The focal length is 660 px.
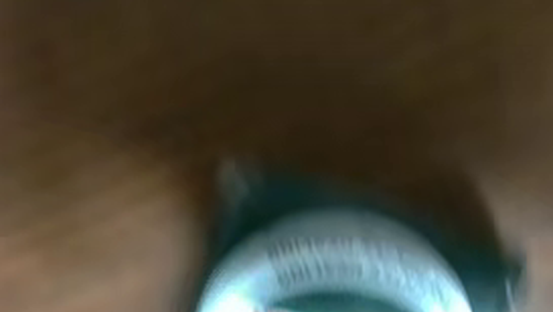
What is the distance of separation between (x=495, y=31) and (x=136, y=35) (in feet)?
0.274

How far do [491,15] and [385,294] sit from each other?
0.071 metres

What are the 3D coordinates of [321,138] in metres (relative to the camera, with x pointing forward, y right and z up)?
(0.156, 0.011, 0.004)

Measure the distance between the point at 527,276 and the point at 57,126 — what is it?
0.117 m

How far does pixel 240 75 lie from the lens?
15.8cm

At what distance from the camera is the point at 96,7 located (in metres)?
0.160

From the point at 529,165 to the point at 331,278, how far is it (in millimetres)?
59

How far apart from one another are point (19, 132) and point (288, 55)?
0.214 feet

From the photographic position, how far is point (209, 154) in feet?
0.520

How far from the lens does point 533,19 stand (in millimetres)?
151

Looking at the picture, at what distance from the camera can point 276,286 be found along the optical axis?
13.1cm

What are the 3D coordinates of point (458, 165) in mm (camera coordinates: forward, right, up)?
(154, 44, -2)

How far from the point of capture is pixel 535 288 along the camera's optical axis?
153 mm

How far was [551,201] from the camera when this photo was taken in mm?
152

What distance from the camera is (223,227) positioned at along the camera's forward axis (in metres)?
0.158

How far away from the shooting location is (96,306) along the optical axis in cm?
16.2

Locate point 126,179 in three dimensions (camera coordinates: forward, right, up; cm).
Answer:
(16.0, -3.5, -0.6)
